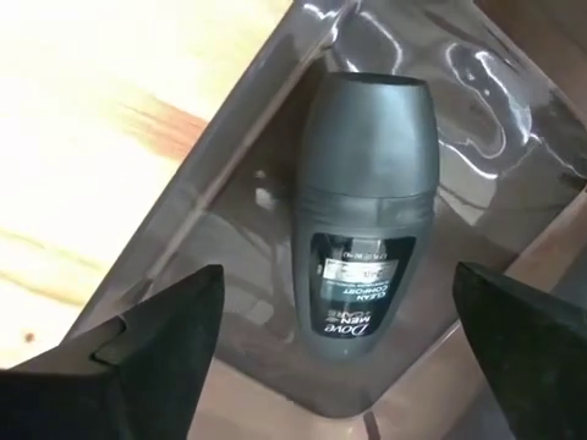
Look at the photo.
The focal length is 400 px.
fingertip distance (the dark grey oval deodorant bottle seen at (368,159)):
3.5 cm
